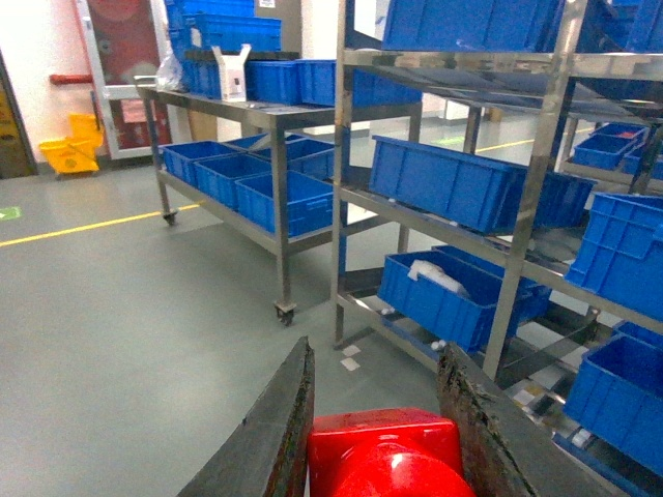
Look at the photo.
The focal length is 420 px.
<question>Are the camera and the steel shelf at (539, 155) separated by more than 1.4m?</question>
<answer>nope</answer>
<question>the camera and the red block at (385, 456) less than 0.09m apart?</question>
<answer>yep</answer>
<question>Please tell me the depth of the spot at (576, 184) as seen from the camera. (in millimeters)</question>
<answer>1336mm</answer>
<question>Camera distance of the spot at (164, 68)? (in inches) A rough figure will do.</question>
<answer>86in</answer>
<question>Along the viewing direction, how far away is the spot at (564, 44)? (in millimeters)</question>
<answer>762mm</answer>
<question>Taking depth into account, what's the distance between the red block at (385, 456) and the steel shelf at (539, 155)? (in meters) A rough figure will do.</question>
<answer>0.90m</answer>
